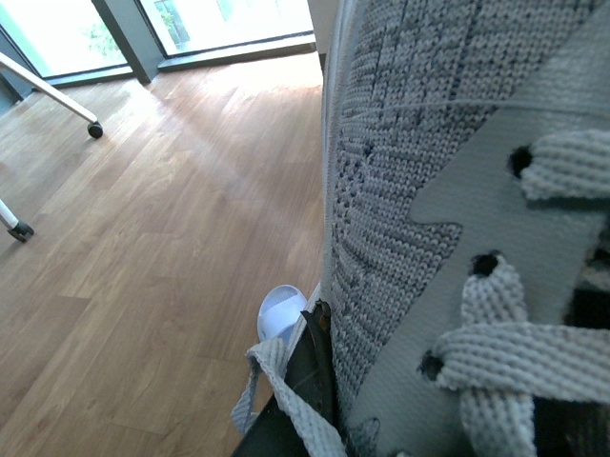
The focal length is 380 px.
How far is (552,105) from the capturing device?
0.208 feet

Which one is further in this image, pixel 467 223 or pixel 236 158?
pixel 236 158

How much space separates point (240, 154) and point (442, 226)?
42.74 inches

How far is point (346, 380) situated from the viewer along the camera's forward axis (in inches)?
2.96

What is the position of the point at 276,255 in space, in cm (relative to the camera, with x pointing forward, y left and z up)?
(78.0, 5.7, -4.5)

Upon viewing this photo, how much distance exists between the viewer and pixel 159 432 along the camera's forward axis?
0.610m

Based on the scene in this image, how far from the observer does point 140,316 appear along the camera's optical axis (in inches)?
30.85

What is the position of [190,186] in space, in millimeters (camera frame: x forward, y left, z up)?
(1054, 317, 132)

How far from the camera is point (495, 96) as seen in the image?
0.067 metres

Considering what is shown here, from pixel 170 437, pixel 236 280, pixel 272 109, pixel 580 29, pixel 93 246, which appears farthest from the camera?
pixel 272 109

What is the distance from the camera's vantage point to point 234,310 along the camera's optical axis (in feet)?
2.368

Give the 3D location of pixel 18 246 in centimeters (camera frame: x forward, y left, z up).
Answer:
(108.5, 82.4, -3.5)

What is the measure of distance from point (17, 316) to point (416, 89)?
1091 millimetres

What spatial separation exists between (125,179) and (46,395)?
2.191 feet

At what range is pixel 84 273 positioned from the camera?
0.925 metres

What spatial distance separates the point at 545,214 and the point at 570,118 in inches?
0.64

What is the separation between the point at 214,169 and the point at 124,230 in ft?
0.958

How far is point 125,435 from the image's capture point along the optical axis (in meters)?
0.623

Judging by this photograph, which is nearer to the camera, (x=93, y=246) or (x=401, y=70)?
(x=401, y=70)

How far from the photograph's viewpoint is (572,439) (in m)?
0.063

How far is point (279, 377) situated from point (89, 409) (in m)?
0.770

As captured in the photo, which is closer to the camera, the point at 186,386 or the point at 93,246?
the point at 186,386

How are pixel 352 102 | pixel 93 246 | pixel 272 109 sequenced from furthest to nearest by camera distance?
pixel 272 109 > pixel 93 246 > pixel 352 102
